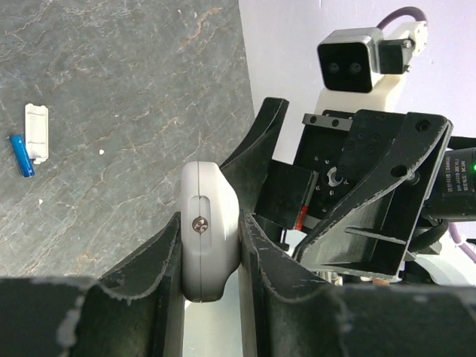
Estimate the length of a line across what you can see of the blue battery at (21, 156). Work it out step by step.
Actual size ≈ 4.3 cm
Opposite edges: (15, 136), (29, 177)
Apparent size = sqrt((29 - 15)^2 + (177 - 136)^2) = 43 px
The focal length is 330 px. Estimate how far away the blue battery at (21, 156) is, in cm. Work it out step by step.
Depth = focal length * actual size / apparent size = 330 * 4.3 / 43 = 33.0 cm
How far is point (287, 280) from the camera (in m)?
0.075
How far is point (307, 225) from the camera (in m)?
0.251
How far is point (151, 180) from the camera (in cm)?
49.4
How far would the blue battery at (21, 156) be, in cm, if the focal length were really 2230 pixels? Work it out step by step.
Depth = focal length * actual size / apparent size = 2230 * 4.3 / 43 = 223.0 cm
